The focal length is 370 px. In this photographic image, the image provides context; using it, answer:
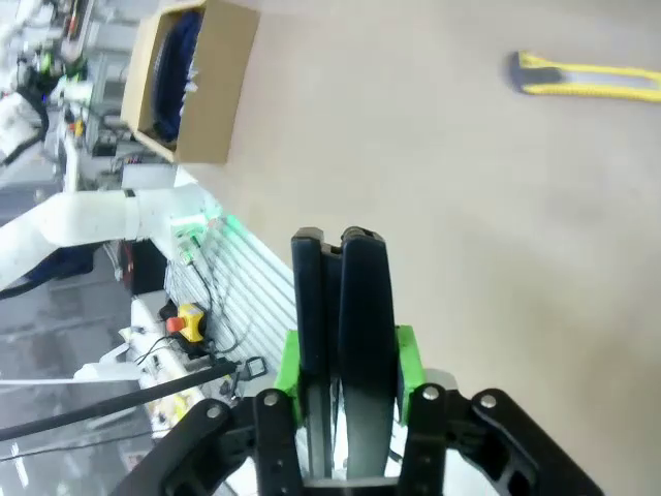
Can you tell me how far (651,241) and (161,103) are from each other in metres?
0.623

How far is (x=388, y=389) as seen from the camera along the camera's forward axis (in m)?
0.128

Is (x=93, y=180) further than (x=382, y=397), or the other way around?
(x=93, y=180)

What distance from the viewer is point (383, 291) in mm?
126

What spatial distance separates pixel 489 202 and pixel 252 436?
263 millimetres

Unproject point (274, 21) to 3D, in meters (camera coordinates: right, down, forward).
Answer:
(-0.077, -0.316, 0.429)

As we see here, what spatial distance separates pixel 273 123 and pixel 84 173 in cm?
235.8

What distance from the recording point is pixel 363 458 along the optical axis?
5.22 inches

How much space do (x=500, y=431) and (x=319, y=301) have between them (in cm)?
7.3

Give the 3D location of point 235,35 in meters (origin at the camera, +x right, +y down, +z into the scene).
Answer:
(-0.130, -0.301, 0.437)

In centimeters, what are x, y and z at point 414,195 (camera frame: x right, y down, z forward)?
(7.8, -5.5, 33.7)

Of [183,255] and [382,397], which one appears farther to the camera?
[183,255]

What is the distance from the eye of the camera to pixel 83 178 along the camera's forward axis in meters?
2.133

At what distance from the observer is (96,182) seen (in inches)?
85.20

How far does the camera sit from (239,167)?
0.514 meters

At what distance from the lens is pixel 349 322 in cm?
12.6

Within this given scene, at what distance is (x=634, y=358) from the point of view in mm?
213

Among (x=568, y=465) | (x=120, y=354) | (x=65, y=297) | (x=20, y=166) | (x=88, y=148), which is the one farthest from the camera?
(x=65, y=297)

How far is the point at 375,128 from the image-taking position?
35.5cm

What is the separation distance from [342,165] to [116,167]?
2395 mm

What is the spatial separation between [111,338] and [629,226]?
4044mm

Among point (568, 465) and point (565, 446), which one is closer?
point (568, 465)

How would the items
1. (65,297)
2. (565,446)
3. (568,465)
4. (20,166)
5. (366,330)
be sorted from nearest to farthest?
(568,465) < (366,330) < (565,446) < (20,166) < (65,297)
